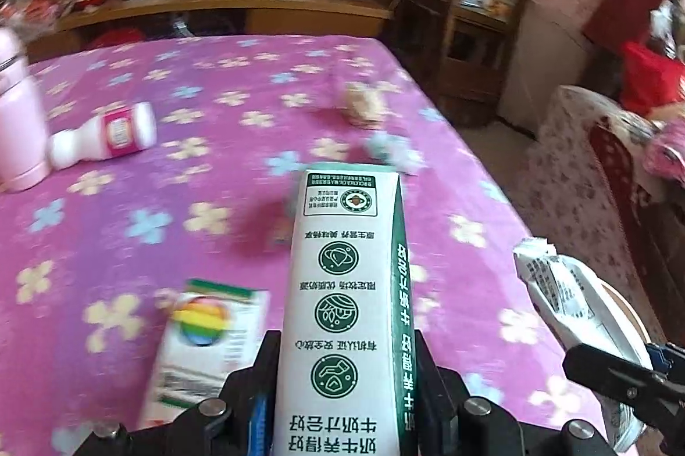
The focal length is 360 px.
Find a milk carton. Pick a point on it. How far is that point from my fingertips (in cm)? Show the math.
Where the fingertips would meet: at (338, 342), depth ≈ 13.1 cm
Milk carton: at (349, 344), depth ≈ 8.8 cm
Forward = object depth - fingertip depth = 8.8 - 13.1 = -4.3 cm
Right of the fingertips ≈ 0.3 cm
Down from the fingertips ≈ -1.0 cm
Total distance = √(forward² + right² + down²) = √((-4.3)² + 0.3² + (-1.0)²) = 4.4 cm
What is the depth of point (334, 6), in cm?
114.5
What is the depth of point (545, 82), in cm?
132.2
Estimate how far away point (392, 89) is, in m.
0.52
